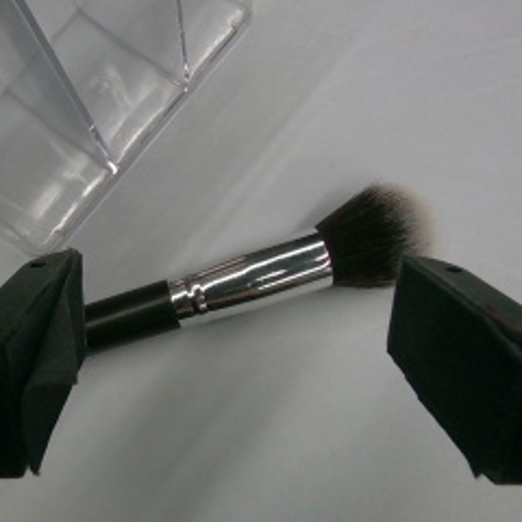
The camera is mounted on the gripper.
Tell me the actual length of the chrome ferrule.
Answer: Maybe 5 cm.
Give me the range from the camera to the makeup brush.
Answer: Around 15 cm.
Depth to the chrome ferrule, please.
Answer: 15 cm, roughly.
